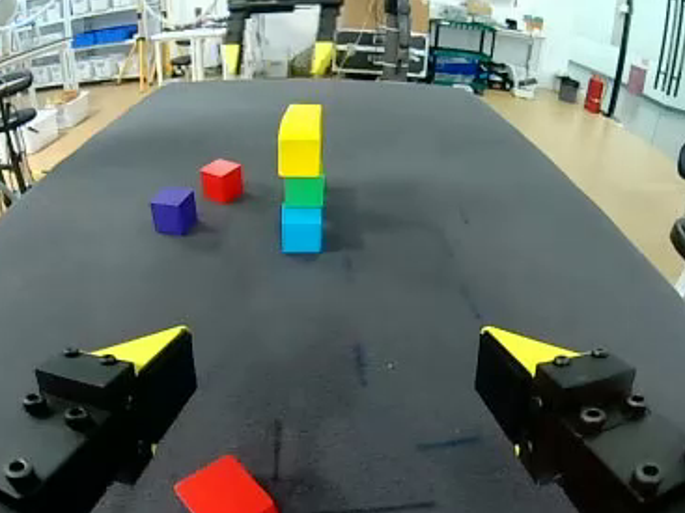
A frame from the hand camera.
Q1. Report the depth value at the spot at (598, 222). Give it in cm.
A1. 36.2 centimetres or so.

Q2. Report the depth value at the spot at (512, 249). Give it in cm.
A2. 32.4 centimetres or so.

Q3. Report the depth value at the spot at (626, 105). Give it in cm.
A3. 345.7 centimetres or so.

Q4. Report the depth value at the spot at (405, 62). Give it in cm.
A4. 257.3 centimetres or so.

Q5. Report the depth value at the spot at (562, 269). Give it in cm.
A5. 30.1 centimetres or so.

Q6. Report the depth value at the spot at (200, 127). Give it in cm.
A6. 52.8 centimetres or so.

